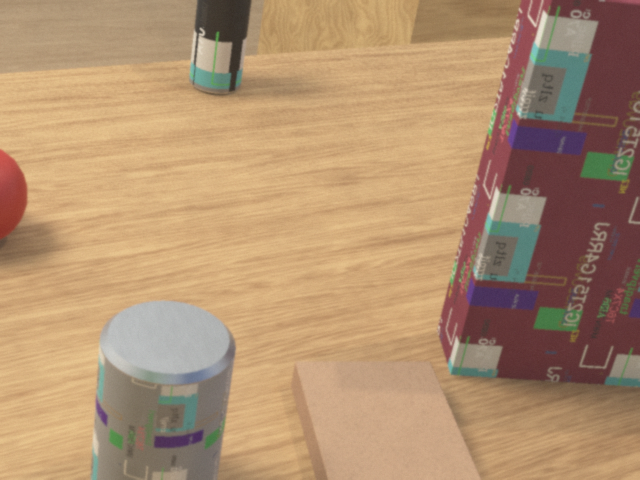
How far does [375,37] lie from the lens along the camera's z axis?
78.50 inches

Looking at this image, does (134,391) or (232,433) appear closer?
(134,391)

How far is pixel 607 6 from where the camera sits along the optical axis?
67.7 cm

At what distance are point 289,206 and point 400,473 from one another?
1.157 feet

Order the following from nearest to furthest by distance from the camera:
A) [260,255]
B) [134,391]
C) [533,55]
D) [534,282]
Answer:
[134,391] < [533,55] < [534,282] < [260,255]

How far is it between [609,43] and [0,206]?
439mm

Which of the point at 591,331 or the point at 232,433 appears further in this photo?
the point at 591,331

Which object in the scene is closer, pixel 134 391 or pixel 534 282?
pixel 134 391

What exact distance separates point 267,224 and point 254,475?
301mm

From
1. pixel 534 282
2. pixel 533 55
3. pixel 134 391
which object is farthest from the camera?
pixel 534 282

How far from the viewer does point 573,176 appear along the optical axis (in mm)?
738

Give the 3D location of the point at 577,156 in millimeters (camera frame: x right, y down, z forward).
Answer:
(164, -53, 730)

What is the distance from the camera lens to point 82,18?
312.1cm

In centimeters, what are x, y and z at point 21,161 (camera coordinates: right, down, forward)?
(-25.6, -6.7, 98.3)

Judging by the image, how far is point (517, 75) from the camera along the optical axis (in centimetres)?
72.3

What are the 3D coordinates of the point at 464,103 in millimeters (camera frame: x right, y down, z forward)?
(156, -148, 1238)

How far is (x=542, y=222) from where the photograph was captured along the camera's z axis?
0.75m

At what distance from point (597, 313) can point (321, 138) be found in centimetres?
39.6

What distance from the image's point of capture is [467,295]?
79.1 centimetres

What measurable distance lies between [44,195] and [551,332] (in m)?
0.42

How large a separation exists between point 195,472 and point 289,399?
140mm

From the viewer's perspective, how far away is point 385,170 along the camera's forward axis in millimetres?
1074

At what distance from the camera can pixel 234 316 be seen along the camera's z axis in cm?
83.7
